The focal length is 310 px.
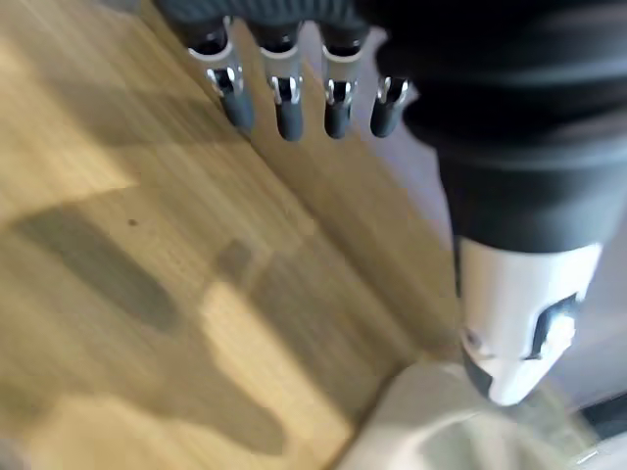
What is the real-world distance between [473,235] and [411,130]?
28 millimetres

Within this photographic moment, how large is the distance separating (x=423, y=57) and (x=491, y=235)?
3.9 cm

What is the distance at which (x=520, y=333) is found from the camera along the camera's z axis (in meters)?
0.081

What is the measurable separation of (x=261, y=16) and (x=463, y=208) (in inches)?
2.52

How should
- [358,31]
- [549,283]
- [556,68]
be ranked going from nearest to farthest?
[556,68]
[549,283]
[358,31]

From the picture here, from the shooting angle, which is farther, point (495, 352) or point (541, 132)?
point (495, 352)

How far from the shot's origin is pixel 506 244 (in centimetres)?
6.7

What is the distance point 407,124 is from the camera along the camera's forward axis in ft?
0.217

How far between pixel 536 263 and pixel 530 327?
0.022 meters

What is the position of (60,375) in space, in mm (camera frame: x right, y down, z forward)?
(-111, 53, 130)

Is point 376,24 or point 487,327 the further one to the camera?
point 487,327

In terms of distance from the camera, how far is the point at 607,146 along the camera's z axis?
0.162 ft

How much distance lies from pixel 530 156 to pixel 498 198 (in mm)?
11

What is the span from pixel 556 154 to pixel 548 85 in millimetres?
11

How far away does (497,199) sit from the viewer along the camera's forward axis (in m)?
0.062

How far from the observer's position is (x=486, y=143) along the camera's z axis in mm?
55

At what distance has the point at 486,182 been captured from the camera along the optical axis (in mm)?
61

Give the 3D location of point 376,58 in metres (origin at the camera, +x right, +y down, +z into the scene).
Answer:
(0.012, -0.042, 0.066)

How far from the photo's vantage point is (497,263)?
71mm

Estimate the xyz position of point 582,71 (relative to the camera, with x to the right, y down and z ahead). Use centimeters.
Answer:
(3.8, -2.6, 4.4)

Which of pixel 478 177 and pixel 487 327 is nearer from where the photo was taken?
pixel 478 177

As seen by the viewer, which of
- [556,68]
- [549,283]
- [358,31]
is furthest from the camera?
[358,31]

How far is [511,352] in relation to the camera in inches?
3.40
